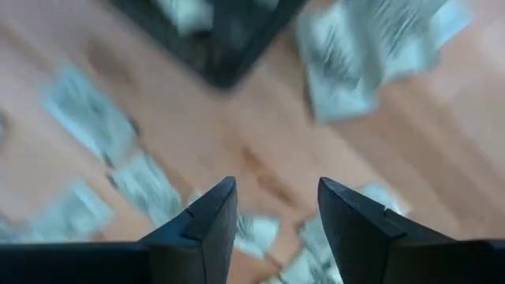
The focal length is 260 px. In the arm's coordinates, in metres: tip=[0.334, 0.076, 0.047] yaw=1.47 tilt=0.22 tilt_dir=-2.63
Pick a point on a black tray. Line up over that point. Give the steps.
Black tray: pixel (222, 55)
Spot straight below the gripper: (284, 156)
Offset right in the image ≈ -0.036 m
Offset up in the image ≈ 0.061 m
Image right, in the arm's axes = (cos(yaw), sin(yaw)) = (cos(1.47), sin(1.47)) = (0.101, 0.995)
Image up, in the arm's axes = (-sin(yaw), cos(yaw)) = (-0.995, 0.101)
Move = offset right × image right + offset up × image up = -0.036 × (0.101, 0.995) + 0.061 × (-0.995, 0.101) = (-0.064, -0.030) m
Target = tip + move = (0.334, 0.076) + (-0.064, -0.030) = (0.270, 0.046) m
Distance to move = √((-0.064)² + (-0.030)²) = 0.071 m
Lined up before the move (within 0.02 m)? 0.071 ≥ 0.02, so no
